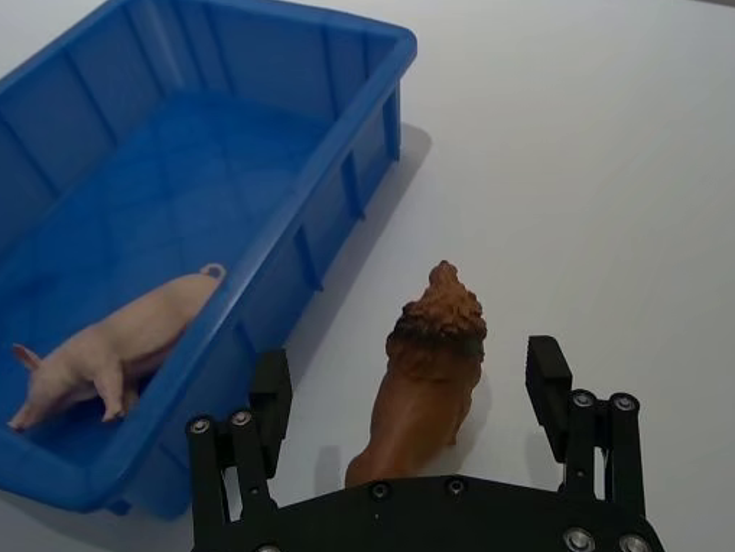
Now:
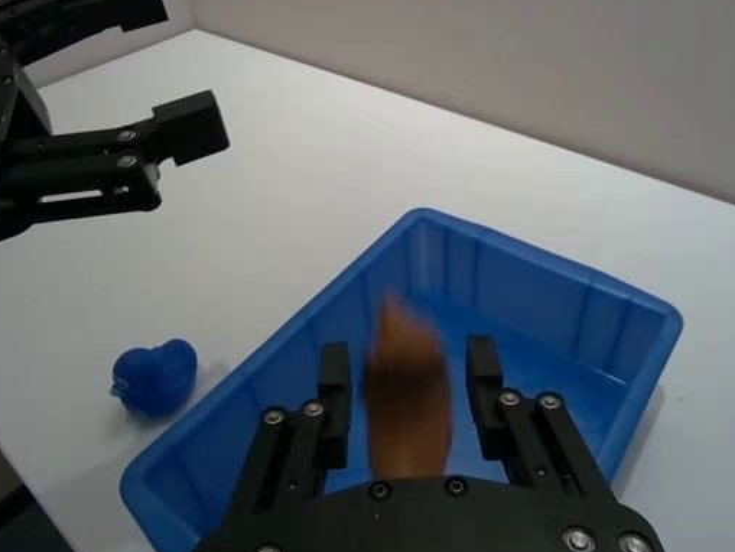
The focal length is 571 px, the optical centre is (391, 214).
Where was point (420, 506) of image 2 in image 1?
on the gripper
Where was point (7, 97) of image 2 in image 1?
moved
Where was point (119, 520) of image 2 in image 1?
out of view
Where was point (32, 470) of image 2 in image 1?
out of view
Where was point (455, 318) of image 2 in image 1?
[213, 107]
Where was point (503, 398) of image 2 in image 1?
on the gripper
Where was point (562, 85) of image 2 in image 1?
out of view
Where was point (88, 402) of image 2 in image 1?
out of view
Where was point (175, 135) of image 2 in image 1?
out of view
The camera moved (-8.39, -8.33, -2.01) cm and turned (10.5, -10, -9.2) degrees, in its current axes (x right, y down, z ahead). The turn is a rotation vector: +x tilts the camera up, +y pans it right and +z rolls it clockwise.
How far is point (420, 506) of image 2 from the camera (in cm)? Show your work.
Same point in image 1: it moves with the camera, so can't triangulate
Estimated depth ≈ 10.7 cm
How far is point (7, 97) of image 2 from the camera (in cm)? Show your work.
Same point in image 1: it moved, so can't triangulate
Estimated depth ≈ 16.4 cm
